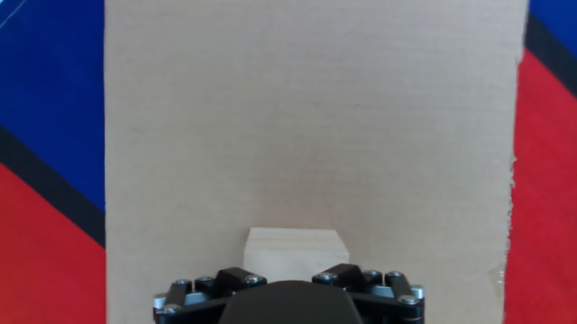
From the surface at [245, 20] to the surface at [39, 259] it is 222 mm.
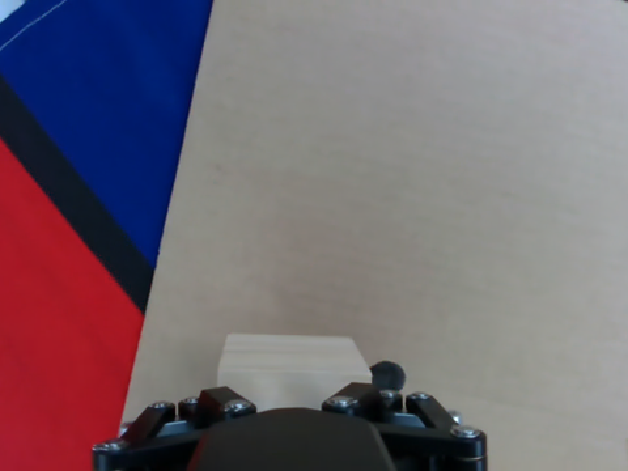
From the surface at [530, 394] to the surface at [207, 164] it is 217 mm.
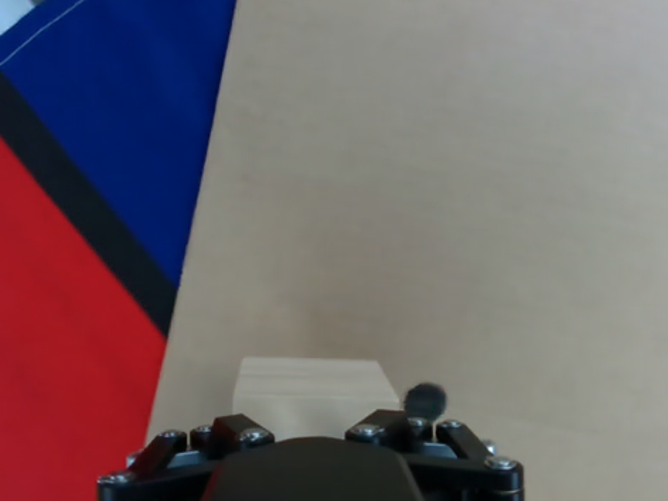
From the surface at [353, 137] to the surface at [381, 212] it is 40 mm.
